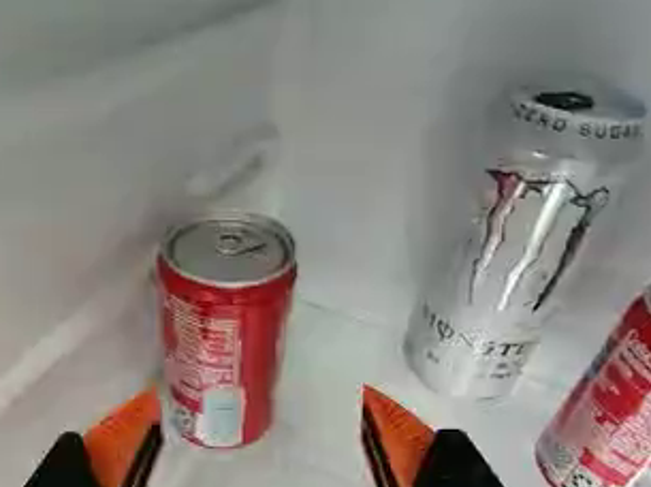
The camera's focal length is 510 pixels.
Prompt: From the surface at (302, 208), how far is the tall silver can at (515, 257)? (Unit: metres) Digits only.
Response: 0.14

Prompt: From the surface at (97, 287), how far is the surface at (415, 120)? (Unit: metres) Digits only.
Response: 0.19

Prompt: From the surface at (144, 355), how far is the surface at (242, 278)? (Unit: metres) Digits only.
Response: 0.08

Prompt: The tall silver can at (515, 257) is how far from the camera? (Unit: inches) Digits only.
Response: 9

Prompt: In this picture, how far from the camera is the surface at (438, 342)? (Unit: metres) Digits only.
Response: 0.27

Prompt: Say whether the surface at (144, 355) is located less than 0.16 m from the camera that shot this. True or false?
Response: False.

